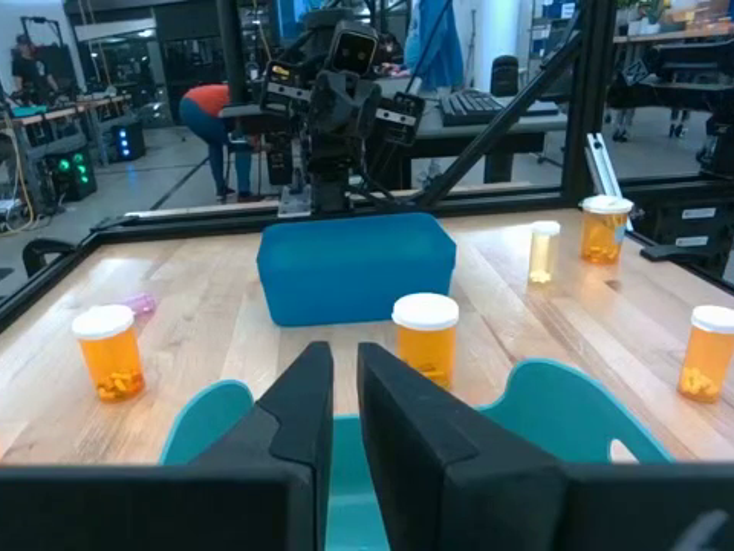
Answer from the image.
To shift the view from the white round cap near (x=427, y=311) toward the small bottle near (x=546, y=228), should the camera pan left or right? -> Right
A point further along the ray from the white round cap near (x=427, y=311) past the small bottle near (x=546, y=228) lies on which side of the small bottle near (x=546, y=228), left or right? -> Right
